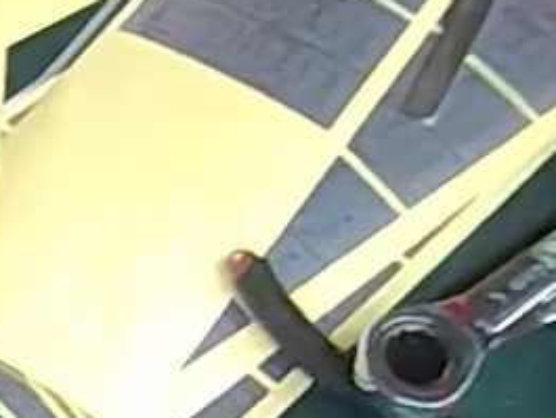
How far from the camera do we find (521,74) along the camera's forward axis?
0.389m

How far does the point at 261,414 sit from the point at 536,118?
0.128 metres

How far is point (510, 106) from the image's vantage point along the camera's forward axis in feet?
1.243

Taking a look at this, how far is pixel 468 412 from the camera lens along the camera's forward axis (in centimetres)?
32.0

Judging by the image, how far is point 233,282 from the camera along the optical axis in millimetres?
335

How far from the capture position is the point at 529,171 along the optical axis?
0.370 metres

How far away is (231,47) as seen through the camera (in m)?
0.381

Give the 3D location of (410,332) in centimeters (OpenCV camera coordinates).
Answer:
(3.2, 3.0, 30.5)

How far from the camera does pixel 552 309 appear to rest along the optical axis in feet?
1.103

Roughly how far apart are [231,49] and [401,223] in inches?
3.03

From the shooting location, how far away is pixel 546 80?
1.272ft

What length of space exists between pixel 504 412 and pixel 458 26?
0.129 metres

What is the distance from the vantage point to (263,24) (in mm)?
387

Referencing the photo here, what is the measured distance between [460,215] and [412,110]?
38mm

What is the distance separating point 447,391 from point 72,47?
16.3 cm

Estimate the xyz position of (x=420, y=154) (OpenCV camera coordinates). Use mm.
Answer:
(42, -16, 367)

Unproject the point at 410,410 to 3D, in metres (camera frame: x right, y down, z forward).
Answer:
(0.032, 0.048, 0.297)
